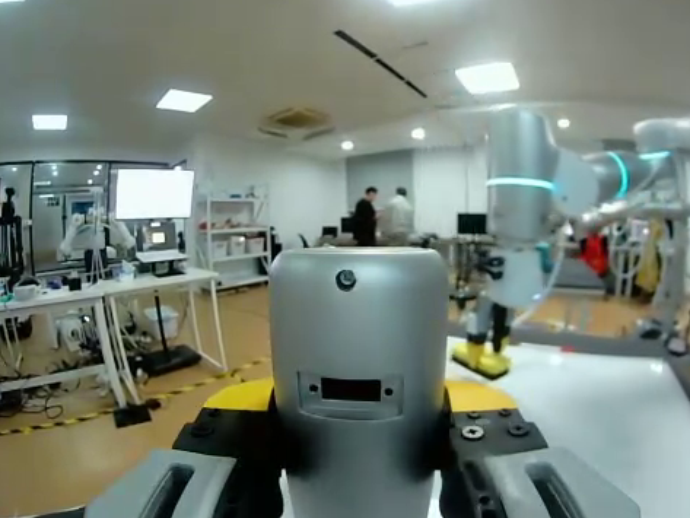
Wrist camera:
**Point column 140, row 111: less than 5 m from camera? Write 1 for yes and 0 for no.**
1

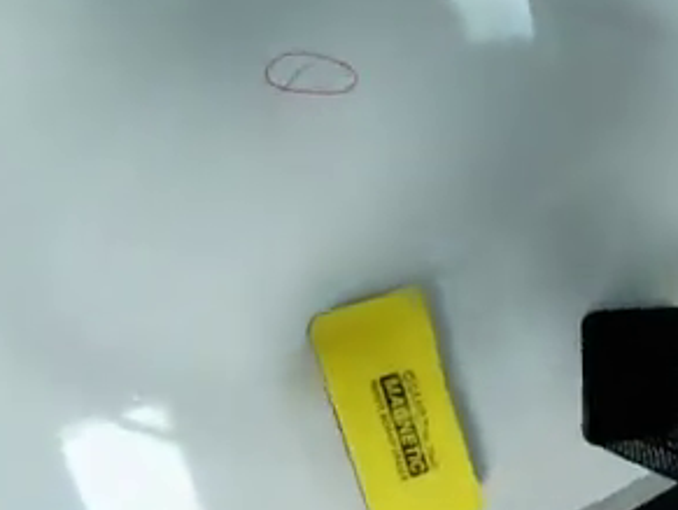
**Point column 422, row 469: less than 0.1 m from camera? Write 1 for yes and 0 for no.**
0

